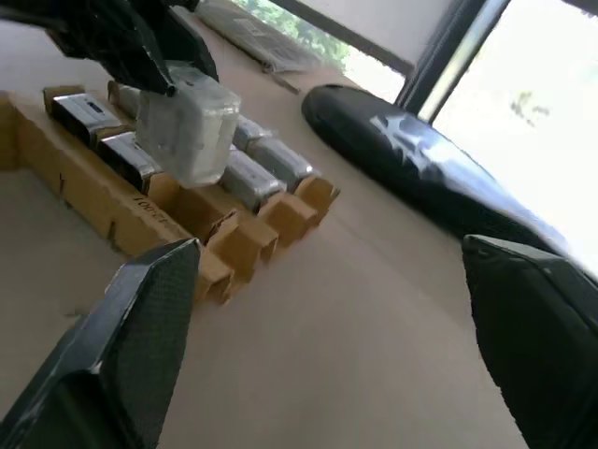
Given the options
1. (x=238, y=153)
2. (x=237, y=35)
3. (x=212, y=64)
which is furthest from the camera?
(x=237, y=35)

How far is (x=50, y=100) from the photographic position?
0.721ft

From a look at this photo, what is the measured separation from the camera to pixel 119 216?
0.650ft

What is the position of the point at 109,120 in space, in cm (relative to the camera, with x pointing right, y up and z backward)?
(-11.3, 6.4, -22.5)

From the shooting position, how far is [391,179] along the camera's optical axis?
0.390 meters

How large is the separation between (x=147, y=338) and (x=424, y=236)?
1.194ft

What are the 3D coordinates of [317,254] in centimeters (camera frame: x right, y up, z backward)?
(1.8, -2.4, -28.8)

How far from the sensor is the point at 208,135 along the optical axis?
0.163 metres

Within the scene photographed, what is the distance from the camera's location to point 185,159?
0.167 meters

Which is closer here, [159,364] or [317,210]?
[159,364]

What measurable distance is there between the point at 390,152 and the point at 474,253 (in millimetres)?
318

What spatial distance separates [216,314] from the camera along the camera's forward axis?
21.0cm

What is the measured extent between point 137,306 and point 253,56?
543 millimetres

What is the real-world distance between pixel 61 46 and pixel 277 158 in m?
0.142

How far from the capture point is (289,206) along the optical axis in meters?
0.243

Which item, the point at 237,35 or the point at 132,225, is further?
the point at 237,35

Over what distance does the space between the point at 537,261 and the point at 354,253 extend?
23.9cm

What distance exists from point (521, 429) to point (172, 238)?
162mm

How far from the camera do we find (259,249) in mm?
213

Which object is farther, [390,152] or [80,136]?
[390,152]

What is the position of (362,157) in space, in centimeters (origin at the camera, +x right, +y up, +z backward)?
(7.5, 7.3, -40.5)

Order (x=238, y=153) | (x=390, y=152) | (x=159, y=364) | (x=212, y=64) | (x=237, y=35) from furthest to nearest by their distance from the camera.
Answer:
(x=237, y=35) → (x=390, y=152) → (x=238, y=153) → (x=212, y=64) → (x=159, y=364)

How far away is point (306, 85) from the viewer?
21.29 inches
